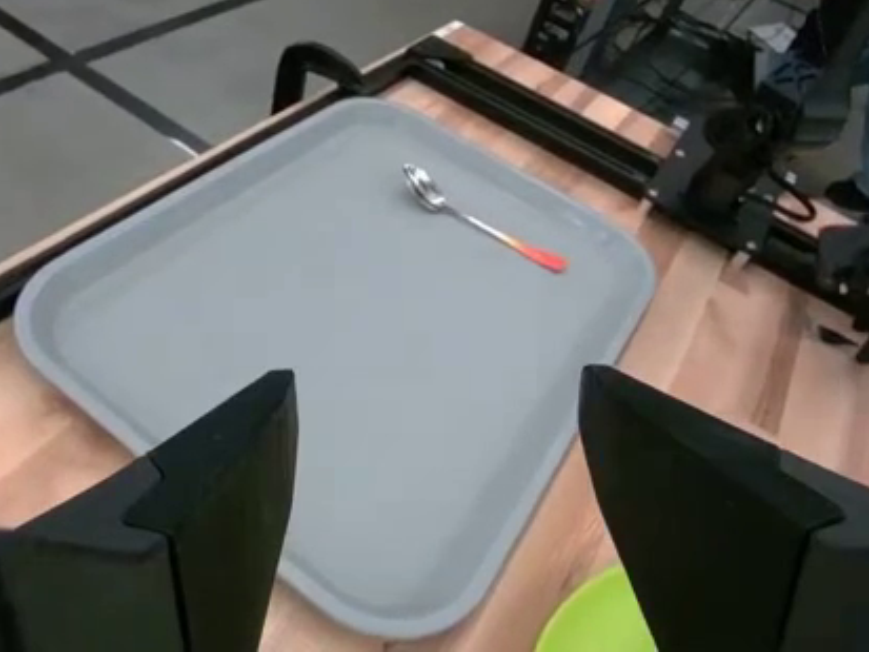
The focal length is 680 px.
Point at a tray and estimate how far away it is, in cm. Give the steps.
Pixel: (221, 295)
Endpoints: (126, 218), (555, 467)
Apparent size = √((555 - 126)² + (467 - 218)²) = 496 px
Physical size ≈ 36.2 cm
Depth = focal length · physical size / apparent size = 680 · 36.2 / 496 = 49.6 cm
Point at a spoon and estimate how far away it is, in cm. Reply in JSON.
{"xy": [480, 223], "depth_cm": 65.0}
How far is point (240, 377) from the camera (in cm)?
47.8
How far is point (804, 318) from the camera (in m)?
0.665
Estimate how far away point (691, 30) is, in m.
3.053
